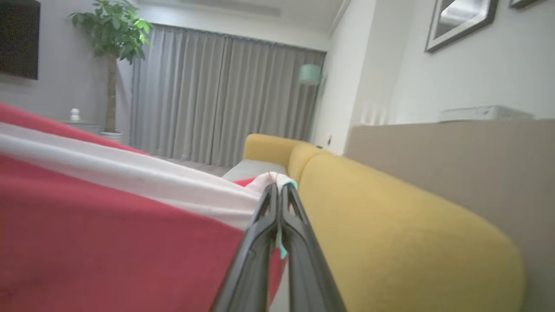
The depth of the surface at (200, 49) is 328.8 centimeters.
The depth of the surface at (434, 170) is 68.3 centimeters.
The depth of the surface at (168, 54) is 328.6 centimeters.
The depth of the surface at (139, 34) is 263.8 centimeters.
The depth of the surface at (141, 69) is 332.0 centimeters.
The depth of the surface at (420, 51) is 127.4 centimeters.
